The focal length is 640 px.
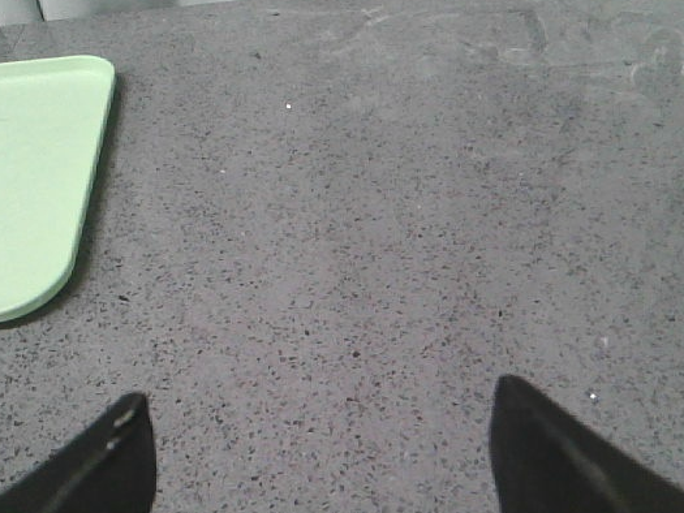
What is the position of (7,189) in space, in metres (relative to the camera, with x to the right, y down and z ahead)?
(-0.207, -0.042, 0.392)

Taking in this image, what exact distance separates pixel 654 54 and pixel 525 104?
0.401 feet

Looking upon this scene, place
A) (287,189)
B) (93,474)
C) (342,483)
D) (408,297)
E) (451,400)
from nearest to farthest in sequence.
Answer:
(93,474) < (342,483) < (451,400) < (408,297) < (287,189)

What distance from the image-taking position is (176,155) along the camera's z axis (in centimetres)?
41.6

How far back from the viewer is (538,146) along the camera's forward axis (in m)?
0.41

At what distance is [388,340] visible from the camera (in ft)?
1.00

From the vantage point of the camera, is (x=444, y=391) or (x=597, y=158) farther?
(x=597, y=158)

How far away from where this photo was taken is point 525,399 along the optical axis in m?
0.10

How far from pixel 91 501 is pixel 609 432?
0.771 ft

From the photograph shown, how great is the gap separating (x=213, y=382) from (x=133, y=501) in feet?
0.63

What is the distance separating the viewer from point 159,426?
27.4 centimetres

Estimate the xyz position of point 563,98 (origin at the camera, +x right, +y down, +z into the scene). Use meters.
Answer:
(0.151, -0.108, 0.447)

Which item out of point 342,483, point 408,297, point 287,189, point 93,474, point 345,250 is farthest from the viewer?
point 287,189

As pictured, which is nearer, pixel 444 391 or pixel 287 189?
pixel 444 391

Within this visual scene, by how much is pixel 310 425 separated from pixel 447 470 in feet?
0.19

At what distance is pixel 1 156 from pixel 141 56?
5.92 inches

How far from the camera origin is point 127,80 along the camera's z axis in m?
0.49

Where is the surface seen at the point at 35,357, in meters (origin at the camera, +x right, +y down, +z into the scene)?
(-0.146, 0.048, 0.302)

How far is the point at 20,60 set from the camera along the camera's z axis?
517 millimetres

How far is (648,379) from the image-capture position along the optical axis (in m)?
0.29

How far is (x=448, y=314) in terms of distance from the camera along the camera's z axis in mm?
314

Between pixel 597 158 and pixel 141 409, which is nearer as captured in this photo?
pixel 141 409

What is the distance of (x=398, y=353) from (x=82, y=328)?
155mm
